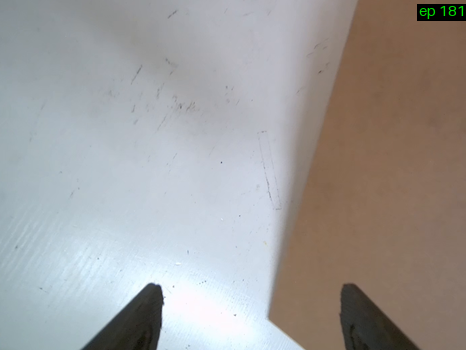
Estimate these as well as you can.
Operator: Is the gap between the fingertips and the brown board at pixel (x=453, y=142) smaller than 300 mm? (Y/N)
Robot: Y
